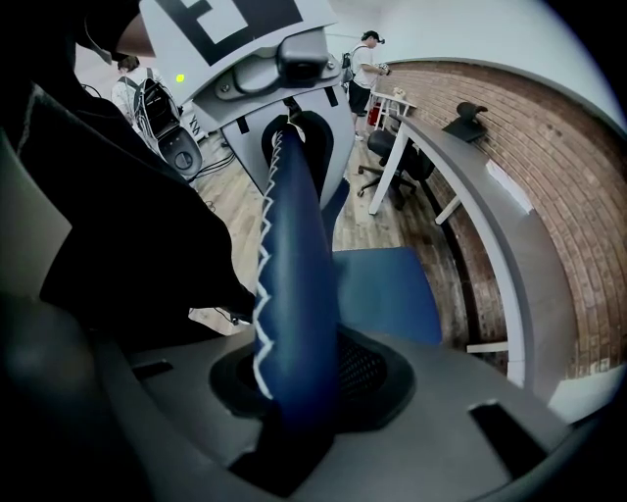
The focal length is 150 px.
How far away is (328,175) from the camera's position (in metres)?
0.124

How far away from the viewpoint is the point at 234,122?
7.8cm

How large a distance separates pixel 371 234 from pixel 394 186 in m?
0.554

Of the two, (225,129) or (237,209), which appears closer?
(225,129)

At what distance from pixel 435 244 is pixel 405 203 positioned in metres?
0.472

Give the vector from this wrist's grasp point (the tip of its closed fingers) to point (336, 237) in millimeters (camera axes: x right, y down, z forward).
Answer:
(172, -135, 925)

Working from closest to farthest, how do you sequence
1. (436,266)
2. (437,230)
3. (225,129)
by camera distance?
(225,129)
(436,266)
(437,230)

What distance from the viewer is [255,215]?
43.79 inches

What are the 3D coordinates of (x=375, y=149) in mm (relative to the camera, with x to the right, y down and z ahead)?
(480, -768, 956)

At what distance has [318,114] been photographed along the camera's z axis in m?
0.086

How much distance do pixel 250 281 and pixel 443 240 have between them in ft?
5.093

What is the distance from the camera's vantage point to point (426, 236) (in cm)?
104.9

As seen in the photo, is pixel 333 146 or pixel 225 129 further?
pixel 333 146

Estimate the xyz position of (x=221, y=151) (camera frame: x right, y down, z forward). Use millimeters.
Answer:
(-1363, -1461, 1750)

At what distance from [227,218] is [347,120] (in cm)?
125.1

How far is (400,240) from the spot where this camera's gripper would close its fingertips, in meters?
1.146

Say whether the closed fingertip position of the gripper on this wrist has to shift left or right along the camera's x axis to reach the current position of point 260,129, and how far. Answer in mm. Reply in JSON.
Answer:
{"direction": "left", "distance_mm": 31}

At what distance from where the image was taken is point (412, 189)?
1280 millimetres

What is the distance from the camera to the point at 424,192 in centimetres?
133.0

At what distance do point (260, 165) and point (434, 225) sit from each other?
1533mm

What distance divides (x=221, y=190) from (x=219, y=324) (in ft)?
3.988

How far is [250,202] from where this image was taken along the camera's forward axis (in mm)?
1183

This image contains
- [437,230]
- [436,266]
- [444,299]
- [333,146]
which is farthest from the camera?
[437,230]

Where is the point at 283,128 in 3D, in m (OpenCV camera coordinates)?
(-0.025, -0.101, 0.102)

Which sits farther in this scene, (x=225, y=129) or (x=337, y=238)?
(x=337, y=238)

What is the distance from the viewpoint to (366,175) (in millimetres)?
1425

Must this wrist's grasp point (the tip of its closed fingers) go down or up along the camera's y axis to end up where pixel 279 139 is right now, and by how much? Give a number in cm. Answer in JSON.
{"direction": "up", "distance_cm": 14.2}
